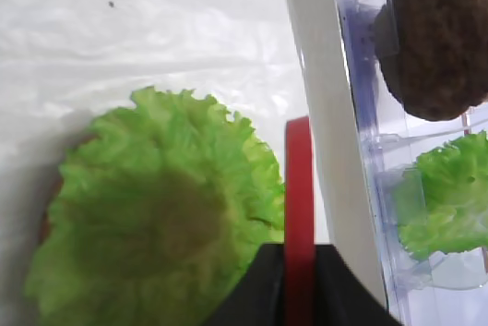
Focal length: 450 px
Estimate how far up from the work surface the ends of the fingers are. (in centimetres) 9.2
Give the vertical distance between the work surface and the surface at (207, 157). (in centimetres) 2.0
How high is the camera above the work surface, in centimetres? 17.5
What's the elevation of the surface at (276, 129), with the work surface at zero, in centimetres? 0.0
